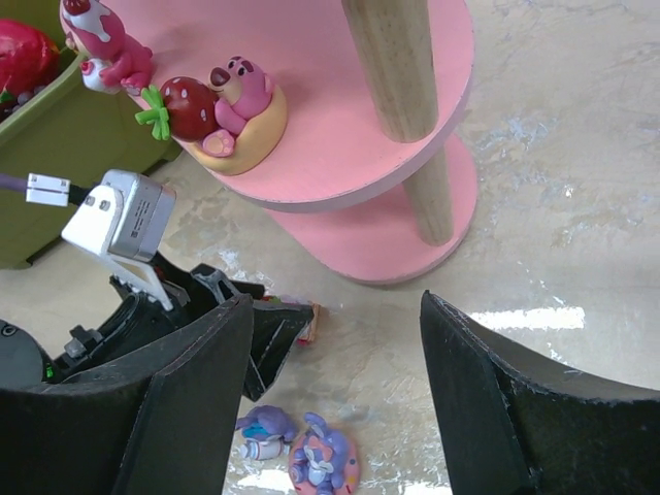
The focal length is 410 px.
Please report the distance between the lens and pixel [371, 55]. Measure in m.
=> Pixel [371, 55] sits about 0.16 meters away.
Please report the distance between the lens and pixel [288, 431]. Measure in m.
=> Pixel [288, 431] sits about 0.35 meters away.
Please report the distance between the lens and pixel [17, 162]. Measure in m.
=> Pixel [17, 162] sits about 0.40 meters away.
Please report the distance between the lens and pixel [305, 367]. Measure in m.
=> Pixel [305, 367] sits about 0.38 meters away.
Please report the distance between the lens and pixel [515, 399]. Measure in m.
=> Pixel [515, 399] sits about 0.07 meters away.
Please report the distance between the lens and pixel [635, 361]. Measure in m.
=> Pixel [635, 361] sits about 0.31 meters away.
